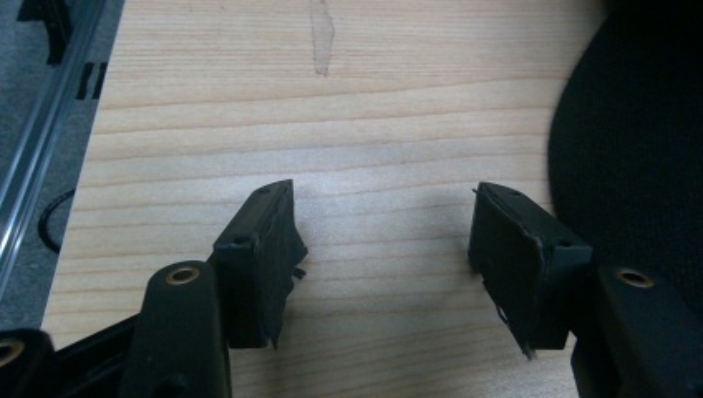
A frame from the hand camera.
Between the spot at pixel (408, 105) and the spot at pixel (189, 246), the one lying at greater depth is the spot at pixel (408, 105).
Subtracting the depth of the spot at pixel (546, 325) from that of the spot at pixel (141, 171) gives 5 cm.
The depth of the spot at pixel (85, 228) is 11 cm.
